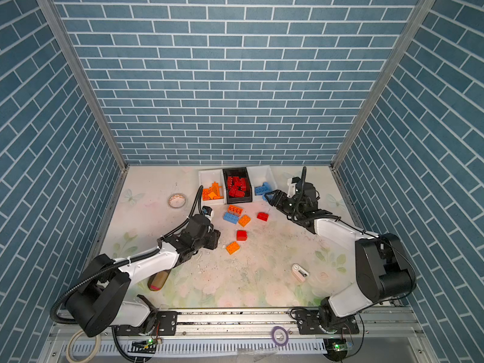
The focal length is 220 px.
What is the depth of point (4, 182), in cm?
57.5
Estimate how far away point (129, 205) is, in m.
1.076
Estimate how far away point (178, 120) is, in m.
1.055
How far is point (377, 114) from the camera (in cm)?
95.1
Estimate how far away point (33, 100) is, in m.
0.669
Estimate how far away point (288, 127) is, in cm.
108.4
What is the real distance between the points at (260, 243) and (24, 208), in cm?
81.0
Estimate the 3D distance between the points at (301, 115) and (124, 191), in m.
0.933
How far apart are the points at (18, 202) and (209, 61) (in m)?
0.774
